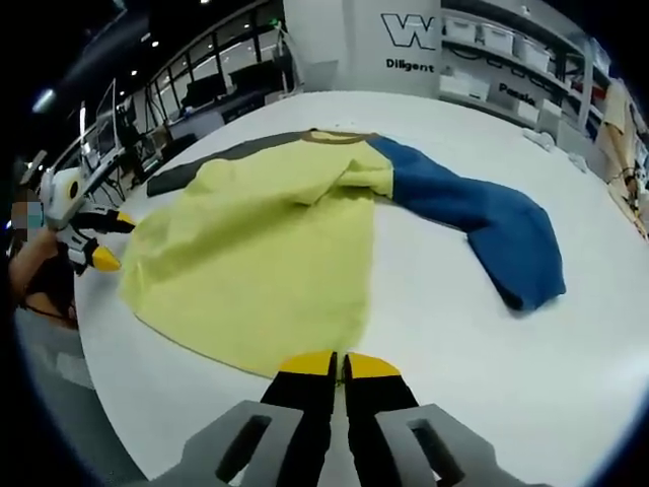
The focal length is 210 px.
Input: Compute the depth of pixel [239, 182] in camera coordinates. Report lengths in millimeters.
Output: Roughly 258 mm from the viewpoint.
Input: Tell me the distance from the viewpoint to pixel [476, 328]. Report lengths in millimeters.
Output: 120 mm or so.
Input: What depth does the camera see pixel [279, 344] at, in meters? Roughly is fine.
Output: The camera is 0.13 m from pixel [279, 344].
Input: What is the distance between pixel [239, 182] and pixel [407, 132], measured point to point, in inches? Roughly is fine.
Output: Close to 12 in.
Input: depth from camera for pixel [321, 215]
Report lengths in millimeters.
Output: That's 197 mm.
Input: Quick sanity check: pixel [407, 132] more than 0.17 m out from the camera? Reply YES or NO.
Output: YES
